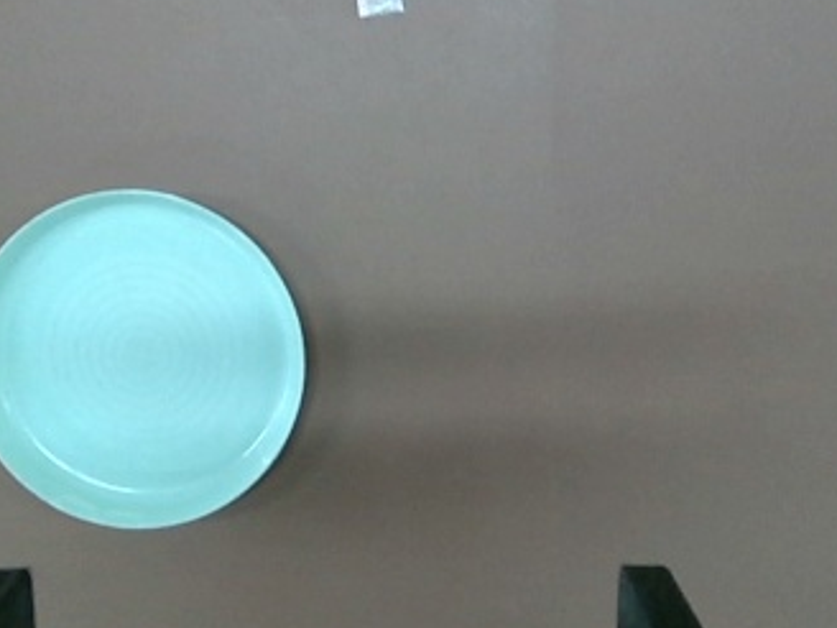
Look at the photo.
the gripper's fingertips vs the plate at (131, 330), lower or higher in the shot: Lower.
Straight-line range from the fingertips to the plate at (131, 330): 39.6 centimetres.
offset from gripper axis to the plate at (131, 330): Left by 13.1 centimetres and down by 3.3 centimetres.
